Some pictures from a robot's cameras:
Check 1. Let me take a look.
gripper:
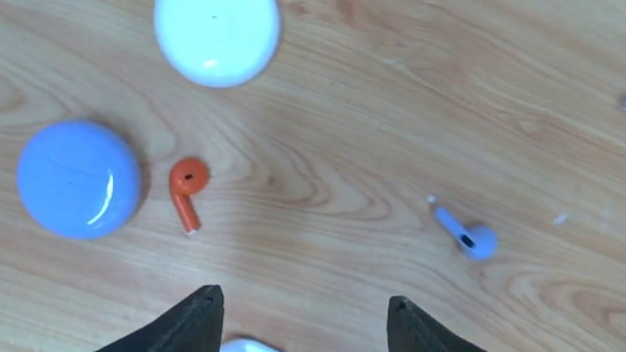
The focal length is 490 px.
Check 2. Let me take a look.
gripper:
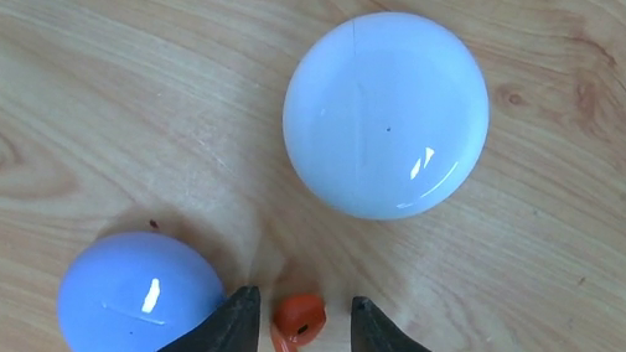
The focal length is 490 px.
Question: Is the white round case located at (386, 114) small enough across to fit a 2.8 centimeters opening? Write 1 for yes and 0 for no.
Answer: 0

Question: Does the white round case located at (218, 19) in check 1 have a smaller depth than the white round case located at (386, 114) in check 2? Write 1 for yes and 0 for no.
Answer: 0

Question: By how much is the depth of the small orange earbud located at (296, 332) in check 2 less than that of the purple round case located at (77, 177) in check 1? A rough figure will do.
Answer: 4 centimeters

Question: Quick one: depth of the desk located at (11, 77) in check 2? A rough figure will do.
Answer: 13 centimeters

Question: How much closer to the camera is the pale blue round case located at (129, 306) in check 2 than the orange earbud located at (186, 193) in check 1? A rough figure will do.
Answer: 8 centimeters

